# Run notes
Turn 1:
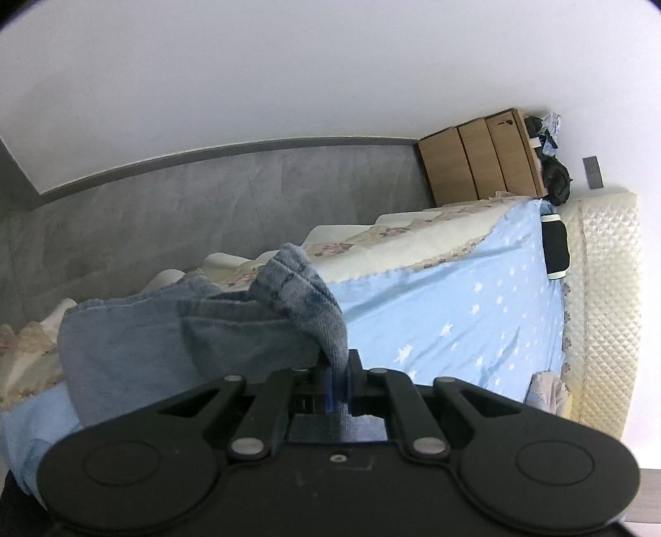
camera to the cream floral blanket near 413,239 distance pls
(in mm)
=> 570 mm
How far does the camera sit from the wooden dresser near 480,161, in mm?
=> 1163 mm
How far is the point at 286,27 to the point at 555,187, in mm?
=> 1250 mm
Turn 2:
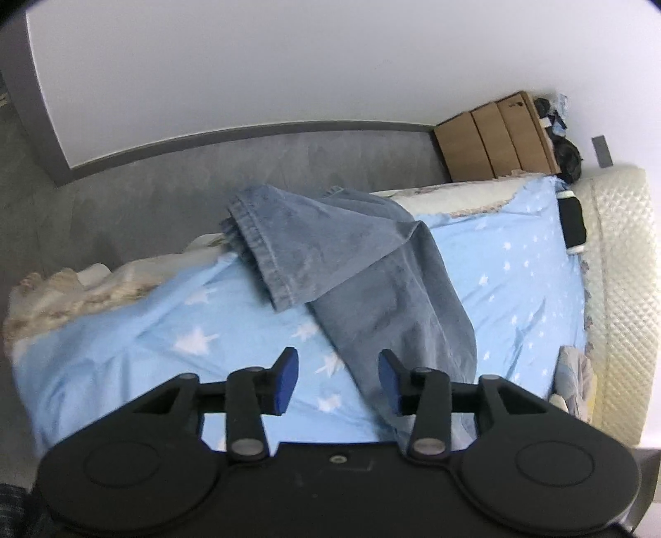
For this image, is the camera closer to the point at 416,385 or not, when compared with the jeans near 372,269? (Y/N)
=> Y
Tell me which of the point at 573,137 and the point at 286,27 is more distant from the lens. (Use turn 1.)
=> the point at 573,137
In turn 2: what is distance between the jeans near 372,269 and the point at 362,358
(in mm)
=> 104 mm
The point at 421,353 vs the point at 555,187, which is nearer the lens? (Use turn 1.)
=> the point at 421,353
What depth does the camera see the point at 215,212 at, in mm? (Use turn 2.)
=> 813 mm
